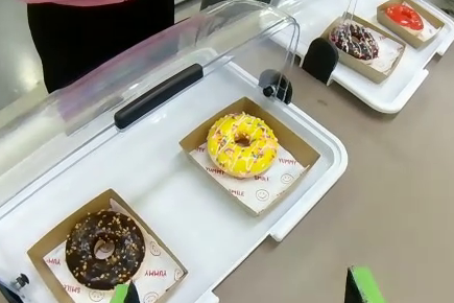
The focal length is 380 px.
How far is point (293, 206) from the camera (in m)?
0.464
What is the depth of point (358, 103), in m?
0.605
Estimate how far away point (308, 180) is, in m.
0.507
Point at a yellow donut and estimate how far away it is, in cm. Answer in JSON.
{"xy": [243, 146], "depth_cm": 50.5}
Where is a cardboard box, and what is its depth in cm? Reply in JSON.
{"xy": [257, 193], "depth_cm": 48.9}
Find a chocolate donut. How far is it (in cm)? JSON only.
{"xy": [105, 226], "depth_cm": 40.6}
